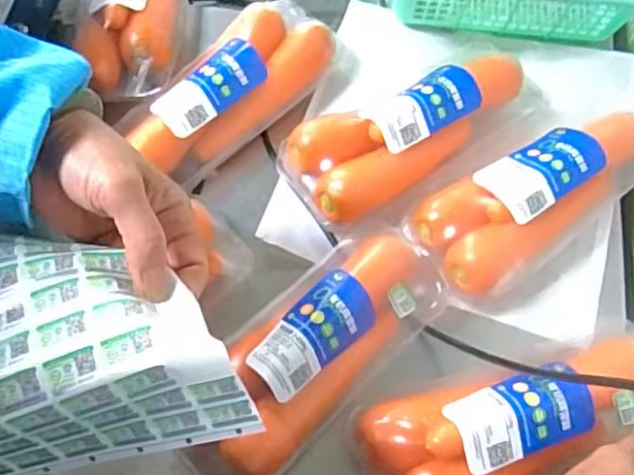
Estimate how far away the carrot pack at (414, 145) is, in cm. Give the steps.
Edge pixels: (298, 185), (519, 62)
Real size ≈ 21.6 cm
Size in pixels = sqrt((519 - 298)^2 + (185 - 62)^2) = 253 px
Focal length ≈ 650 px
Distance from the camera = focal length * real size / size in pixels = 650 * 21.6 / 253 = 55.5 cm
